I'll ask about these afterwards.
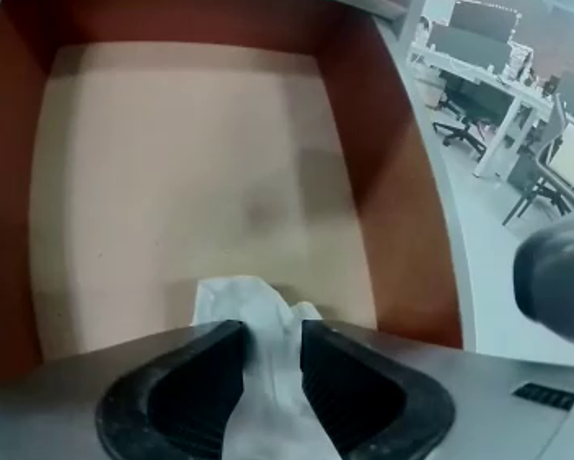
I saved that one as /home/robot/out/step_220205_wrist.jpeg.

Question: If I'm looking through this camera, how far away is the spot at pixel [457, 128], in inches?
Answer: 87.3

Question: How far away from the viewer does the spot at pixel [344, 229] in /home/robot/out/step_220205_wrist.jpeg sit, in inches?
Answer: 5.6

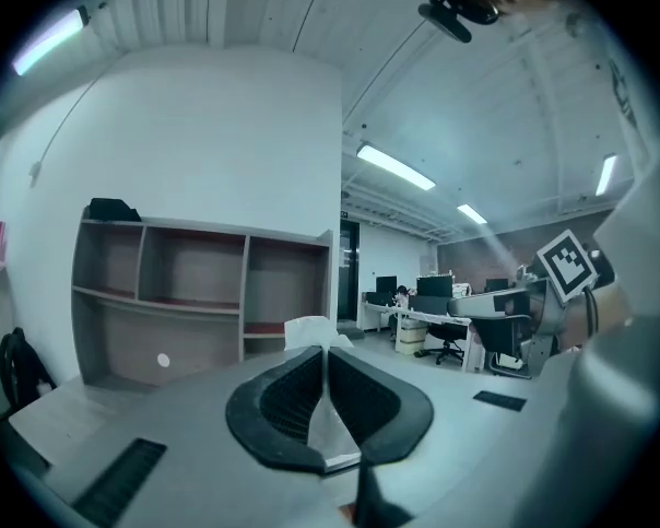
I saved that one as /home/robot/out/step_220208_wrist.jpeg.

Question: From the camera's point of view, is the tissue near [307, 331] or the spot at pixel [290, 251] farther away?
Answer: spot at pixel [290, 251]

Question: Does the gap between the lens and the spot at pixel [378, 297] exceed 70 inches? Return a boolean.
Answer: True

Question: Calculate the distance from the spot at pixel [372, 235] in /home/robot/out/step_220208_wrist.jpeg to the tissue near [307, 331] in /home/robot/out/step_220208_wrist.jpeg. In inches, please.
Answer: 164.8

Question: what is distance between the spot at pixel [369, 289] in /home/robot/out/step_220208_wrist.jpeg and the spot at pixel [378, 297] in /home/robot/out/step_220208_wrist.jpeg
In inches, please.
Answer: 28.2

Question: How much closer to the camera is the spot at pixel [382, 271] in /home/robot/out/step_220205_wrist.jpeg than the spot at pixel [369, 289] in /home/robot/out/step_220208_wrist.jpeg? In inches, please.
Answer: 149.4

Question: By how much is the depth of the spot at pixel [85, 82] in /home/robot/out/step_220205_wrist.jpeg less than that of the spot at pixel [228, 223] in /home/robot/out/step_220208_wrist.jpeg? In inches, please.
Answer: 16.8

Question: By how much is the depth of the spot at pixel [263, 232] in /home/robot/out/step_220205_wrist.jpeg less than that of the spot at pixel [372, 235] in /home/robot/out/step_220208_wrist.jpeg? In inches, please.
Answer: 155.5

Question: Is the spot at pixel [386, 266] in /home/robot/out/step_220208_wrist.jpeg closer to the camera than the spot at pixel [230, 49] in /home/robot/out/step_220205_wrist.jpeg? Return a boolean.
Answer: False

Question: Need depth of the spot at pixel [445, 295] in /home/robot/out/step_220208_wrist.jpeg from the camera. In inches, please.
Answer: 78.7

